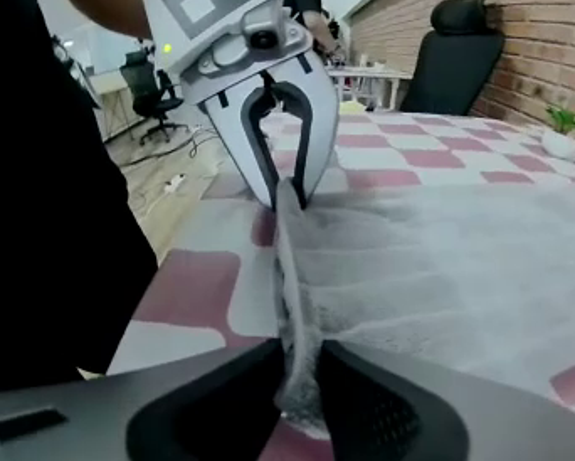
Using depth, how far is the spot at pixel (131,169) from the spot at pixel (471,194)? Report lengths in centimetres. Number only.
284.8

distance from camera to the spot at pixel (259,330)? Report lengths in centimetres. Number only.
13.9

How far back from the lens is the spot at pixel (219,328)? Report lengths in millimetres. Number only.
142

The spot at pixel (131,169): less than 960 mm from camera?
nope

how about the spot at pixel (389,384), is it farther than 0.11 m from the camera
nope

